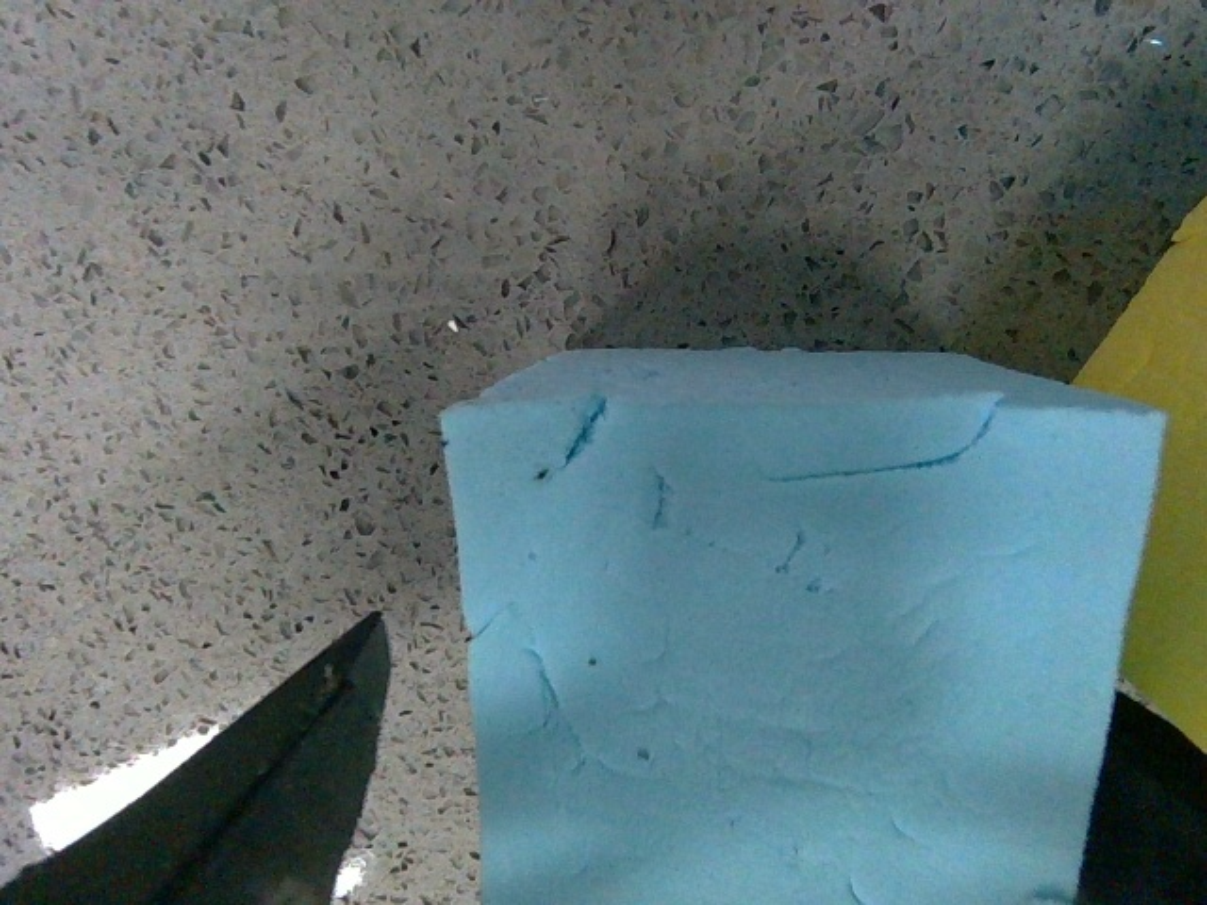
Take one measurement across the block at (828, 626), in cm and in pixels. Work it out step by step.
Real size ≈ 5.8 cm
Endpoints: (466, 626), (1123, 626)
Size in pixels = 1123 - 466 = 657 px
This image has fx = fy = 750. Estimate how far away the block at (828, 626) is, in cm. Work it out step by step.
Depth = focal length × real size / size in pixels = 750 × 5.8 / 657 = 6.6 cm
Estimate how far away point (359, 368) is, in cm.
12.2
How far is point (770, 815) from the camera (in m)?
0.071
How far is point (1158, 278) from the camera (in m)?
0.104
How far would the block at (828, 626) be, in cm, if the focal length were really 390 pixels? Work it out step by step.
Depth = focal length × real size / size in pixels = 390 × 5.8 / 657 = 3.4 cm
